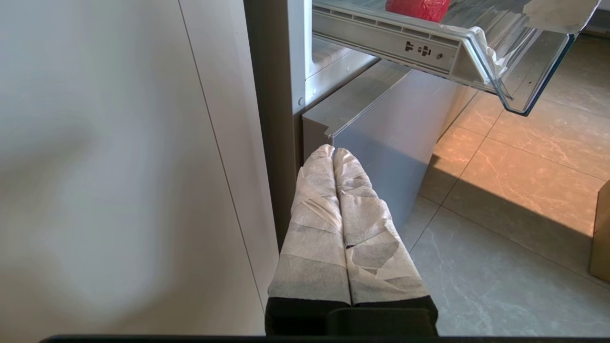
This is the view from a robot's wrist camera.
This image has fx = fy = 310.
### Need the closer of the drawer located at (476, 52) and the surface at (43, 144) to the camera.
surface at (43, 144)

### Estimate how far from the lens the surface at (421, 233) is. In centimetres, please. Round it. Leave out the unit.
122

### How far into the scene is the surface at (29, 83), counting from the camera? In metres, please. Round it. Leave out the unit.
0.19

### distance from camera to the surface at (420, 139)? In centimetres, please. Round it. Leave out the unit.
76

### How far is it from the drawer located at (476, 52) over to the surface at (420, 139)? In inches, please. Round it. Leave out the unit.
19

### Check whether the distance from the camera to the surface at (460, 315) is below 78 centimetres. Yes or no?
No.

